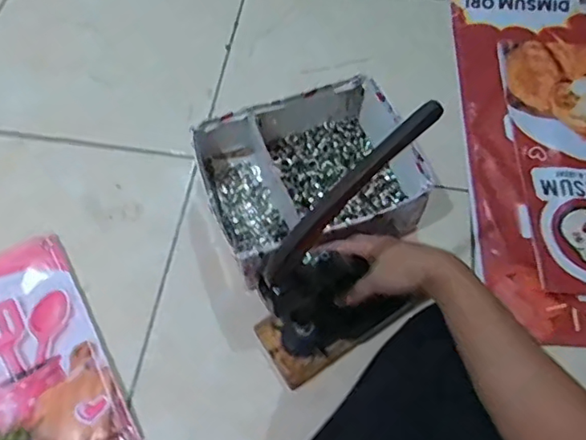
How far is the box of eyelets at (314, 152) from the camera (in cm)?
74.3
